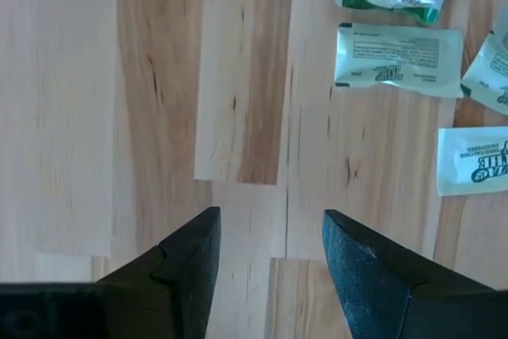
In this wrist-cam shot, is the larger packet seen at (504, 81) right of the fingers? Yes or no? Yes.
gripper pushed 0.04 m where it points... still short of the larger packet seen at (504, 81)? Yes or no? Yes.
